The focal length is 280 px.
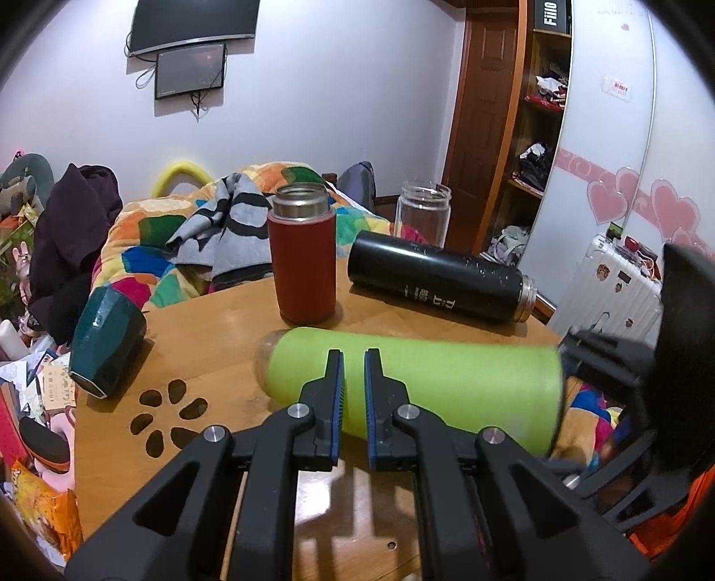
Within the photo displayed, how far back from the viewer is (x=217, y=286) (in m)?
0.403

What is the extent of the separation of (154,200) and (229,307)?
0.721 m

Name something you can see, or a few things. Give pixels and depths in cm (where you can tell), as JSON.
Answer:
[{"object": "dark green cup", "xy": [104, 339]}, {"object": "red flask", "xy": [304, 264], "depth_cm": 23.1}, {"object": "glass jar", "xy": [420, 214]}, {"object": "round wooden table", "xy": [214, 322], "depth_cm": 26.4}, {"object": "black flask", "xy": [438, 277], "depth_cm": 27.4}]

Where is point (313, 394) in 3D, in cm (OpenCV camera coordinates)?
(-1.6, 3.8, 9.3)

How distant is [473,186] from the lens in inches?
84.01

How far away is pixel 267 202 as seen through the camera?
0.564m

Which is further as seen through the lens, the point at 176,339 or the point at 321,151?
the point at 321,151

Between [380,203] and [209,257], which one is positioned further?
[380,203]

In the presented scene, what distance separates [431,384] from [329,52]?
1.976 m

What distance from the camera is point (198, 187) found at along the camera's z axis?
1399mm

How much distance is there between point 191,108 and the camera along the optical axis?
1.093 m

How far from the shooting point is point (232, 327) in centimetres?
26.0

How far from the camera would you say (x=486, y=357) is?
4.58 inches

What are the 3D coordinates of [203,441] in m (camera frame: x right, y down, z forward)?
(-0.044, 0.043, 0.060)

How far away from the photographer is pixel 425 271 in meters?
0.277

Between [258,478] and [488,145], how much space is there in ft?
8.029

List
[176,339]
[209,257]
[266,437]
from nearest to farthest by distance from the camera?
[266,437], [176,339], [209,257]

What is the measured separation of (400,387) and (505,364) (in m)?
0.052
